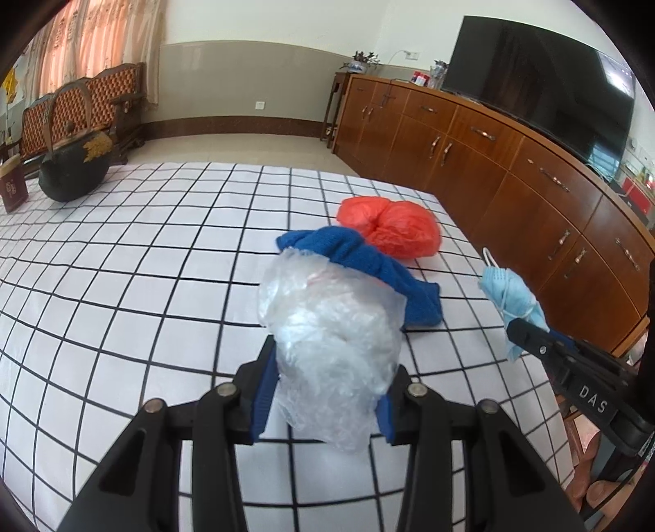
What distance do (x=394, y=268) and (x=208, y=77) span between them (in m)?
2.514

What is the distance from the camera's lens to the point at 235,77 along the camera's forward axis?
164.7cm

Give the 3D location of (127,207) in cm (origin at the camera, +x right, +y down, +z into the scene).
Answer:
(-24.4, -9.1, 24.0)

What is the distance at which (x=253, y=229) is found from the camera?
0.810 feet

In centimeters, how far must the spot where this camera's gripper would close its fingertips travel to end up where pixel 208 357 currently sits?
7.3

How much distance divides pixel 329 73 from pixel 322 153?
0.932 metres

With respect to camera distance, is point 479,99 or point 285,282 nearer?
point 285,282

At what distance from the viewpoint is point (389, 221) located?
229 millimetres

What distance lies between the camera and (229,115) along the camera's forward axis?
1913 mm

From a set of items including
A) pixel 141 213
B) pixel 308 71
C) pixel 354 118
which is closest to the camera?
pixel 141 213

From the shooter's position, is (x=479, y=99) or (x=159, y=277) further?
(x=479, y=99)

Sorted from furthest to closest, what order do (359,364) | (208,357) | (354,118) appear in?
(354,118)
(208,357)
(359,364)

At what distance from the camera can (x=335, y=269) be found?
0.340 ft

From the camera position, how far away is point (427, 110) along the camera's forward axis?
1.006m

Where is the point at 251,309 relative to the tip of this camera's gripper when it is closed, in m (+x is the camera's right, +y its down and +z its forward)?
(-0.049, -0.012, 0.046)

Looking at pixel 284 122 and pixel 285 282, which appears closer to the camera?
pixel 285 282

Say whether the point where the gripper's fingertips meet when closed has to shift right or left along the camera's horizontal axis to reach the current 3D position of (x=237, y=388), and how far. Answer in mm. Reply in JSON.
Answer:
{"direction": "left", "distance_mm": 28}

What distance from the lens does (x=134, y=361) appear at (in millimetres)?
125

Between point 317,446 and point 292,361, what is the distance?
0.223 ft

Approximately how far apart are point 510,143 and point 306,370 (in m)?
1.100

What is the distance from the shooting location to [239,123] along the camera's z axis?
6.589 ft

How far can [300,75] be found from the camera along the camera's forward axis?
1.807 m

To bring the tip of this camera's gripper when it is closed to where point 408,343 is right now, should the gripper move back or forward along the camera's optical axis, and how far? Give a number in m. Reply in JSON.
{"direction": "forward", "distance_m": 0.050}

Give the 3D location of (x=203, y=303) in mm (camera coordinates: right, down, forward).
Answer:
(-85, 18, 171)

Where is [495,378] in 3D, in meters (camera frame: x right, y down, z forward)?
(0.154, 0.087, 0.165)

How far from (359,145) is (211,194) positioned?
5.526 feet

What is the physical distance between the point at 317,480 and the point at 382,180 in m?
1.613
